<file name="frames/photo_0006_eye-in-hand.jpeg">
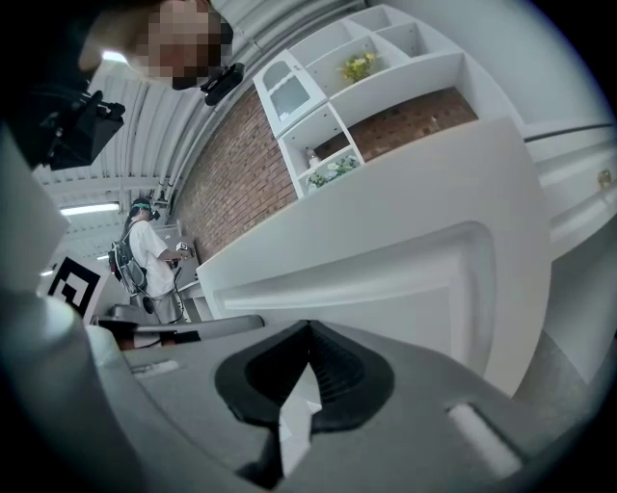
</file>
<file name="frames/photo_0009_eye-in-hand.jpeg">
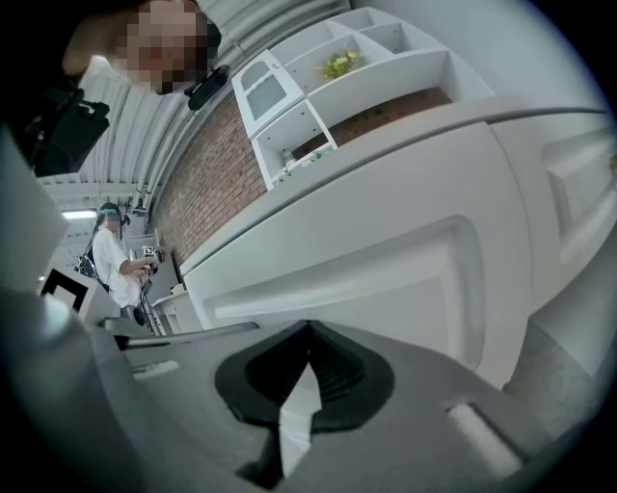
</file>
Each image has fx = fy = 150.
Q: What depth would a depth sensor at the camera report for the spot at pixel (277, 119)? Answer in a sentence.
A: The distance from the camera to the spot at pixel (277, 119) is 47.0 centimetres.
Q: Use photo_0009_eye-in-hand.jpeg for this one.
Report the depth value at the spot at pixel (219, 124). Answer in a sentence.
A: Relative to the camera, the spot at pixel (219, 124) sits at a depth of 101.5 centimetres.
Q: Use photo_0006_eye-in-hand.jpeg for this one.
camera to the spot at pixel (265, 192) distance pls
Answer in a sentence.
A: The camera is separated from the spot at pixel (265, 192) by 107.9 centimetres.
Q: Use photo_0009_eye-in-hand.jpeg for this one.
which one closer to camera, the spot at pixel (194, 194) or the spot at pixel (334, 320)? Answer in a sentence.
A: Comparing the spot at pixel (194, 194) with the spot at pixel (334, 320), the nearer to the camera is the spot at pixel (334, 320).
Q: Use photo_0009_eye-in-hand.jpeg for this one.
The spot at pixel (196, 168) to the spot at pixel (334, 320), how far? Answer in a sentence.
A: Measured in 3D, the distance from the spot at pixel (196, 168) to the spot at pixel (334, 320) is 187.8 centimetres.
